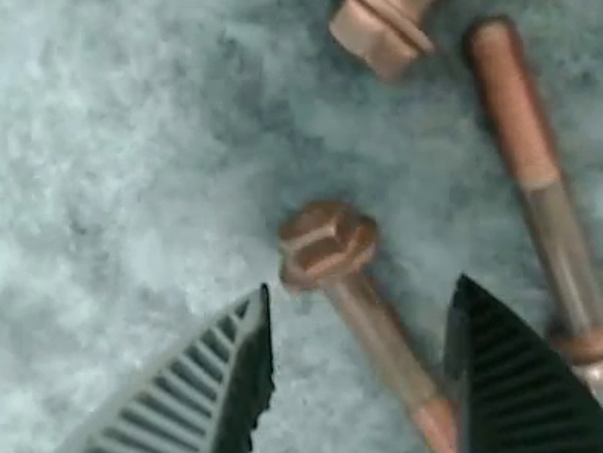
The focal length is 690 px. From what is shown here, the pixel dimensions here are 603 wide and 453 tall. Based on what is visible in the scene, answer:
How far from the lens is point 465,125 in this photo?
12.3 cm

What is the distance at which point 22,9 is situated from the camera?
0.121 m

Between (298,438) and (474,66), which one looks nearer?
(474,66)

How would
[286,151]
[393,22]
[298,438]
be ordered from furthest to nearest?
[298,438] > [286,151] > [393,22]

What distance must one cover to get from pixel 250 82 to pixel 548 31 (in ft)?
0.172

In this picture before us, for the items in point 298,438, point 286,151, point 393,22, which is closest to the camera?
point 393,22

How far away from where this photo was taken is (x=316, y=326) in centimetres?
13.8

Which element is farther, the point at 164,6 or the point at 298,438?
the point at 298,438

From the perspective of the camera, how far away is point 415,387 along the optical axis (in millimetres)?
136

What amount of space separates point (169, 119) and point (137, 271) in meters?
0.031

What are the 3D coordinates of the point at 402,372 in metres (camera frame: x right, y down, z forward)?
(0.020, 0.029, 0.134)

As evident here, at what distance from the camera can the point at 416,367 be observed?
135 millimetres

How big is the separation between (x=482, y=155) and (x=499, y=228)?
0.048ft

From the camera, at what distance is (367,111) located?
0.404 ft

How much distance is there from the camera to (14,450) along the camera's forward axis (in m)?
0.152

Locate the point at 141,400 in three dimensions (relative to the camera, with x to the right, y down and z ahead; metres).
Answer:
(-0.022, 0.024, 0.098)

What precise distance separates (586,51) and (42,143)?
9.8 cm

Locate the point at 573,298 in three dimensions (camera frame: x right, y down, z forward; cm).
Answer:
(5.0, 1.3, 12.4)

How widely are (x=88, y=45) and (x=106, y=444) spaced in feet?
0.222

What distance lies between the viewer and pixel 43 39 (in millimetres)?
122

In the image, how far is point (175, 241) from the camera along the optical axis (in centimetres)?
13.4

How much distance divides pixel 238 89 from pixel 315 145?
0.055ft
